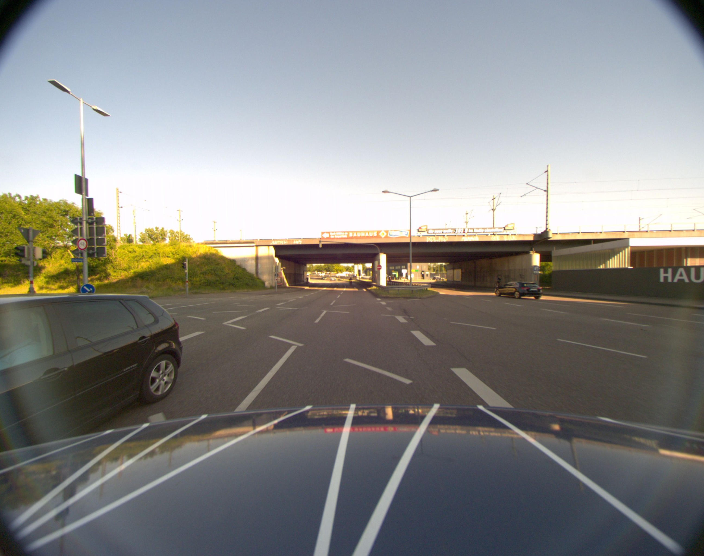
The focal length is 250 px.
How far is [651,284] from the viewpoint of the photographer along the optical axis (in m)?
19.8

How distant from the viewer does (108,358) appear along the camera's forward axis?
2520 mm

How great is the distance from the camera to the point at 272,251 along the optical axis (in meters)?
35.3

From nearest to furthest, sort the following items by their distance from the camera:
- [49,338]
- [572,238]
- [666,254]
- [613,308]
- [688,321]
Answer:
[49,338]
[688,321]
[613,308]
[666,254]
[572,238]

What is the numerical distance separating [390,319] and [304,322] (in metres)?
3.39

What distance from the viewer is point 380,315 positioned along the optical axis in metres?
11.0

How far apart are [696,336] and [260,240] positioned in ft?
123

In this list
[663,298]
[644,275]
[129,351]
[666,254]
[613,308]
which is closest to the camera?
[129,351]

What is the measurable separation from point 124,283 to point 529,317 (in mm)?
36859

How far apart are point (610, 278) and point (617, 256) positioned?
210 cm

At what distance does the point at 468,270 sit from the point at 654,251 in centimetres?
2563

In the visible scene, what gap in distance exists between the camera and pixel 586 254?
25.4 meters

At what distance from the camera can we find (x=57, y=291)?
26672 millimetres

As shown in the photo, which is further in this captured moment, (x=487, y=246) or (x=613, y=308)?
(x=487, y=246)

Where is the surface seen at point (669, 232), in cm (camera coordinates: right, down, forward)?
(3727, -566, 2911)

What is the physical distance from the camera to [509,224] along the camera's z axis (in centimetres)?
3098

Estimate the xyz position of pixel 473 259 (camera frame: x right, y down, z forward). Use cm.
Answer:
(2341, -416, 4809)

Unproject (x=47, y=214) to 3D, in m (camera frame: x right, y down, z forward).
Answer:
(-24.97, -5.38, 20.20)

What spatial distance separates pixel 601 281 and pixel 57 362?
34.2m

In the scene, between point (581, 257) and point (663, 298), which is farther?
point (581, 257)

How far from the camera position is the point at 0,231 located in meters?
22.0

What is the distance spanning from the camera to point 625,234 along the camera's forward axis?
29.8 meters

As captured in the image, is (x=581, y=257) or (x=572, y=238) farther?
(x=572, y=238)
